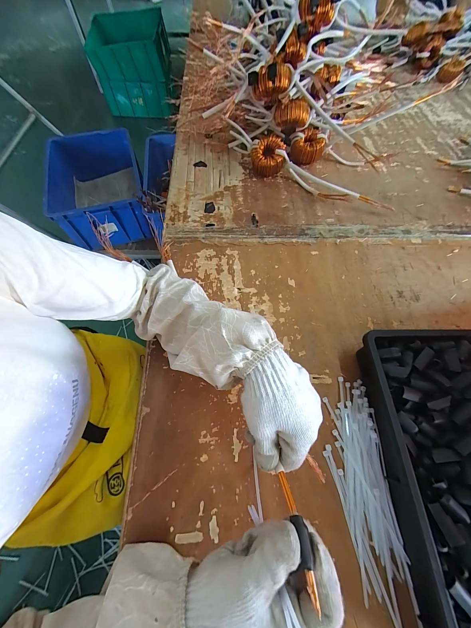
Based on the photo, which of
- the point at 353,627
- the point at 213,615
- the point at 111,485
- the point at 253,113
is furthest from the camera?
the point at 253,113

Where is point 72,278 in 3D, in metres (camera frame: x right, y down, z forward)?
(-0.156, -0.034, 0.216)

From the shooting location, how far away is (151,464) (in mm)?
303

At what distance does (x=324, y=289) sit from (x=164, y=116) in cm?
237.9

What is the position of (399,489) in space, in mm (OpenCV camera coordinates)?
(197, 211, 270)

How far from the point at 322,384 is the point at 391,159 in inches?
24.82

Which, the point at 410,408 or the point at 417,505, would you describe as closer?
the point at 417,505

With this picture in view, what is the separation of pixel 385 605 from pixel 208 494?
224 mm

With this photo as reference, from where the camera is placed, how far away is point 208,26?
463mm

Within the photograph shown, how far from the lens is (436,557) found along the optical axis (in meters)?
0.228

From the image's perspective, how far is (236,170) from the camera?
0.561 meters

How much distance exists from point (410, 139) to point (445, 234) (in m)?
0.376

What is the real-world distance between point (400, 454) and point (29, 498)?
0.405 m

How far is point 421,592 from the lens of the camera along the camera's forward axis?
24.7 centimetres

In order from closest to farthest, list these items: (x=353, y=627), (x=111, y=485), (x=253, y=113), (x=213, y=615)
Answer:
(x=213, y=615), (x=353, y=627), (x=111, y=485), (x=253, y=113)

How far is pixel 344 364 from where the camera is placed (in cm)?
36.5

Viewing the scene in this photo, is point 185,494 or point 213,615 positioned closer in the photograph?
point 213,615

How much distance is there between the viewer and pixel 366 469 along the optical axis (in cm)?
29.7

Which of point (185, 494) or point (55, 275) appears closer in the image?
point (55, 275)

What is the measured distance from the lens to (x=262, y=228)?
1.568ft

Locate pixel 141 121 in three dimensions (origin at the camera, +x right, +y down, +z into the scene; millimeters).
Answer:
(-857, -1748, 2046)

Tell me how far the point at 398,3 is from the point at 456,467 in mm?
2034

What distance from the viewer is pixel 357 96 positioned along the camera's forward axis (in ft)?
2.053
